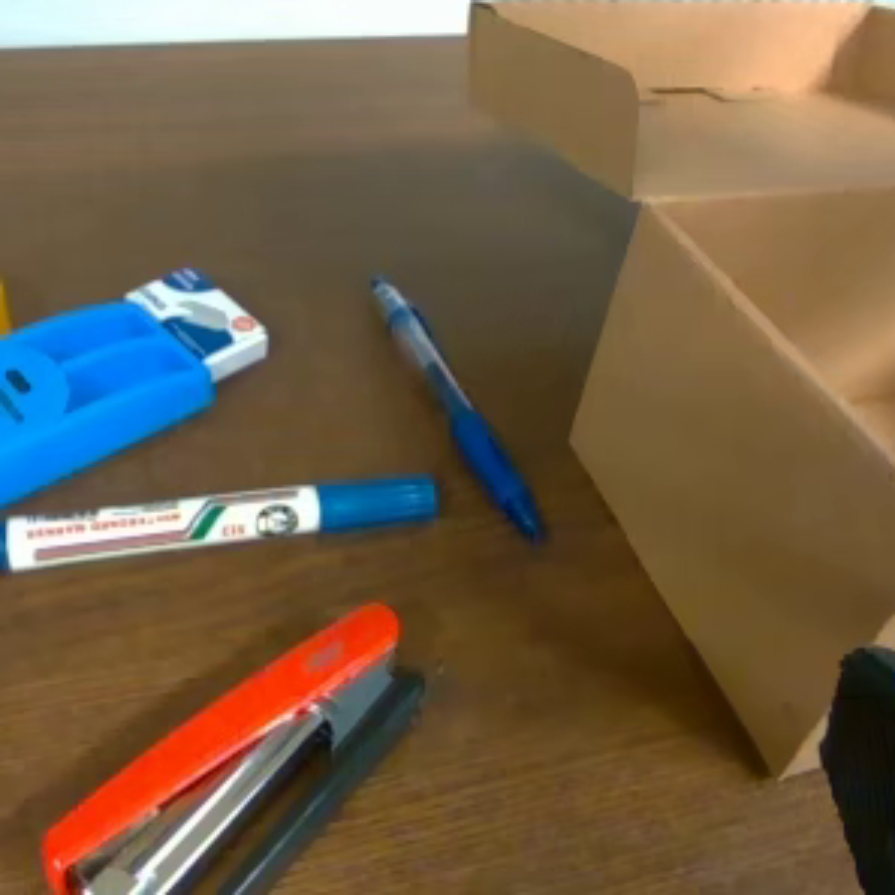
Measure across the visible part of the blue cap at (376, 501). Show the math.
Real size: about 3.7 cm
Edge pixels: (321, 509), (435, 494)
Size in pixels = sqrt((435 - 321)^2 + (509 - 494)^2) = 115 px
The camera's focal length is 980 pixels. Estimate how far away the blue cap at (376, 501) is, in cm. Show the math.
Distance from the camera = focal length * real size / size in pixels = 980 * 3.7 / 115 = 31.5 cm
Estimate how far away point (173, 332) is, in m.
0.36
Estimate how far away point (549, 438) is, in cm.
35.9
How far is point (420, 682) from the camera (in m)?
0.26
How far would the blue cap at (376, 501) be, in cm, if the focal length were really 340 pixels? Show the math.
Distance from the camera = focal length * real size / size in pixels = 340 * 3.7 / 115 = 10.9 cm
